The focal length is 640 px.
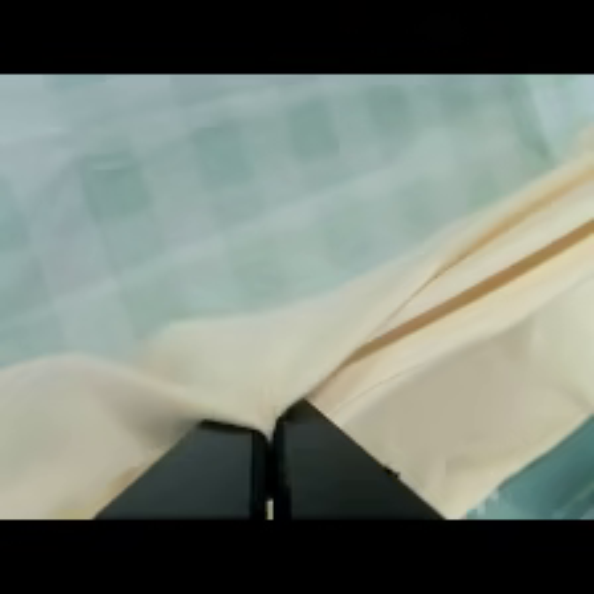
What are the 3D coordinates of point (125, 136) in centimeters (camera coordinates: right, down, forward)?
(-8.9, -10.0, 37.4)

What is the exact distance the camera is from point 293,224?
1.411 ft

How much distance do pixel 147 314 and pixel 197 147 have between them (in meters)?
0.108

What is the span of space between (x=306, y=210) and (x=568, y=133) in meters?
0.286

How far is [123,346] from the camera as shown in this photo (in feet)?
1.233

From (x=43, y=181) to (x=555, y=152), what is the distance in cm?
43.1

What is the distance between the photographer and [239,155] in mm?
410

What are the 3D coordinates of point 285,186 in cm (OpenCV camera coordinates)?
(0.6, -8.0, 42.6)

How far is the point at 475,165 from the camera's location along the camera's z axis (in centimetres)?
51.2

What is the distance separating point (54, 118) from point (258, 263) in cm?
15.0

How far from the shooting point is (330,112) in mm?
444

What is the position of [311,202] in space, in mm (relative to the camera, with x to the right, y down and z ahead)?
(24, -72, 437)

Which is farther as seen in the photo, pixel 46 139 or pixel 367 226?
pixel 367 226

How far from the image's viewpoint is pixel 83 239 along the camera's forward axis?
0.362 m

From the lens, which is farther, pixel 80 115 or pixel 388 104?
pixel 388 104

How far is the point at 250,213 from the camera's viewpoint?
413mm

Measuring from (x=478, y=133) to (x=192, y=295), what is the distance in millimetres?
278

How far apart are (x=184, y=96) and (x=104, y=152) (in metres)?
0.063

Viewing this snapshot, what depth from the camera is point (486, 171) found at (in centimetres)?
51.7

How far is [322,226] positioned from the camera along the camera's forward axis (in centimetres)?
44.2

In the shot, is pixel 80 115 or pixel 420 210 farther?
pixel 420 210
